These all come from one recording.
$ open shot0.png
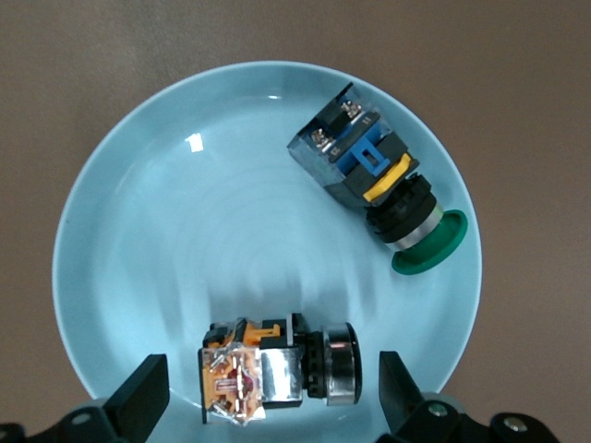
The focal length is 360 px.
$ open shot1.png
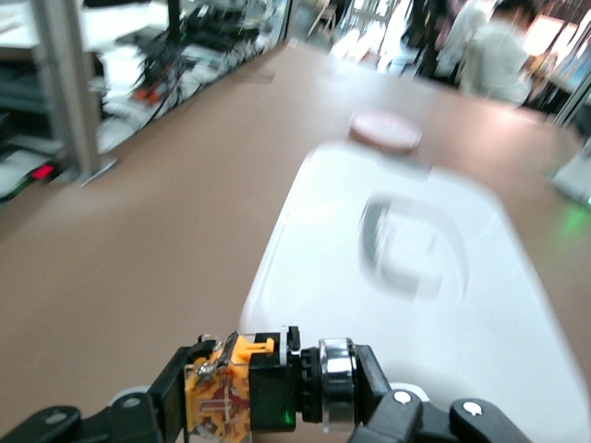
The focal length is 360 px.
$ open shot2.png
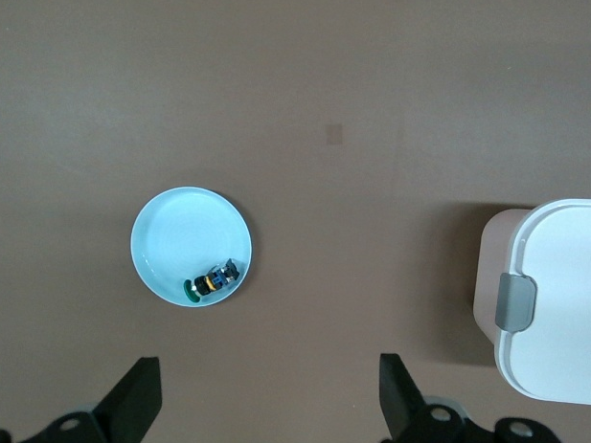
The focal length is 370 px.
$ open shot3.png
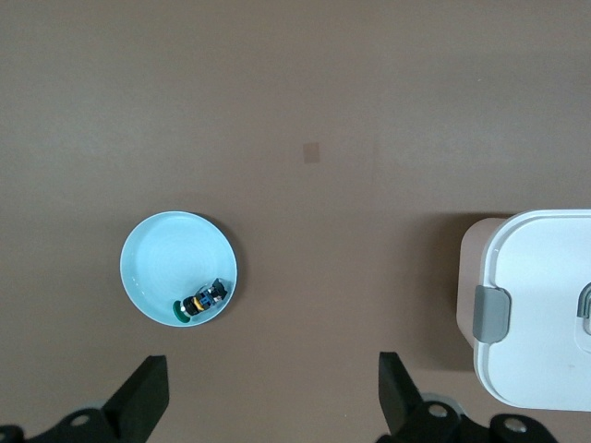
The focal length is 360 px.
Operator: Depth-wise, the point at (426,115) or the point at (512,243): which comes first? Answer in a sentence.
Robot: When the point at (426,115) and the point at (512,243) are compared by distance to the camera, the closer is the point at (512,243).
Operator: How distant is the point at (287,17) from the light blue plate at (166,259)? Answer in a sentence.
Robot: The straight-line distance between the light blue plate at (166,259) and the point at (287,17) is 0.41 m.
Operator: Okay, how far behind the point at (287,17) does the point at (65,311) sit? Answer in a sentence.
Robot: The distance from the camera to the point at (65,311) exceeds that to the point at (287,17) by 0.08 m.
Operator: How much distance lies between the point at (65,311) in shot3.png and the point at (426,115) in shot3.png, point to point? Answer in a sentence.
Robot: The direct distance between the point at (65,311) in shot3.png and the point at (426,115) in shot3.png works out to 0.66 m.
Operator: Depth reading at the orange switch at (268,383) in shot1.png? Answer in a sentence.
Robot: The camera sees the orange switch at (268,383) in shot1.png at a depth of 0.13 m.
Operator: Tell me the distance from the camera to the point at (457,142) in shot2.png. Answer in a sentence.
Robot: Along the camera's viewing axis, the point at (457,142) in shot2.png is 0.54 m out.
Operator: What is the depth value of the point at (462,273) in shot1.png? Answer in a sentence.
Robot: Judging by eye, the point at (462,273) in shot1.png is 0.30 m from the camera.
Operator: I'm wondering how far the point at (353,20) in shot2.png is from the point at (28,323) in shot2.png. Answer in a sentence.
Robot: The Euclidean distance from the point at (28,323) in shot2.png to the point at (353,20) in shot2.png measures 0.70 m.
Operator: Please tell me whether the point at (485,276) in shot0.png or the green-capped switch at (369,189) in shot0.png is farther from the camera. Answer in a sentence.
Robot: Of the pair the point at (485,276) in shot0.png and the green-capped switch at (369,189) in shot0.png, the one farther out is the point at (485,276) in shot0.png.
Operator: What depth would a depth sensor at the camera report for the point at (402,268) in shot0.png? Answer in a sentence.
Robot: Relative to the camera, the point at (402,268) in shot0.png sits at a depth of 0.16 m.
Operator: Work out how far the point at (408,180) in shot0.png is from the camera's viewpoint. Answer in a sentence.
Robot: The estimated depth of the point at (408,180) in shot0.png from the camera is 0.15 m.
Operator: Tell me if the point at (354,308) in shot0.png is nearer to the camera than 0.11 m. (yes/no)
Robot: No
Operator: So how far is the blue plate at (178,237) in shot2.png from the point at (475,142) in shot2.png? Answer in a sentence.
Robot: Going straight from the blue plate at (178,237) in shot2.png to the point at (475,142) in shot2.png covers 0.47 m.
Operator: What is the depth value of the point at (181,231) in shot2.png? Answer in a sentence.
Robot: The distance between the lens and the point at (181,231) in shot2.png is 0.57 m.
